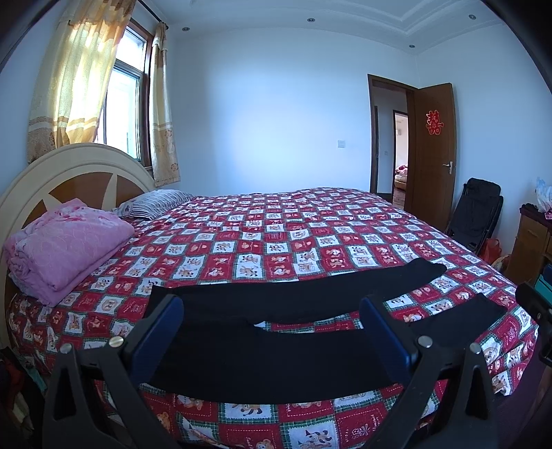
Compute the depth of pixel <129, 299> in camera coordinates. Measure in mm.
Depth: 447mm.
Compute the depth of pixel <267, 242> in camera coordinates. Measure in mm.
Depth: 780mm.
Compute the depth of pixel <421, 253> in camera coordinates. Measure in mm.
Depth: 624mm.
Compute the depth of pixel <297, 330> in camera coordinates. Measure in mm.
Depth: 383mm.
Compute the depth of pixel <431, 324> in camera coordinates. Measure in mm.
Depth: 335mm.
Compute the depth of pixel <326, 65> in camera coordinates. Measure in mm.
Depth: 1936mm.
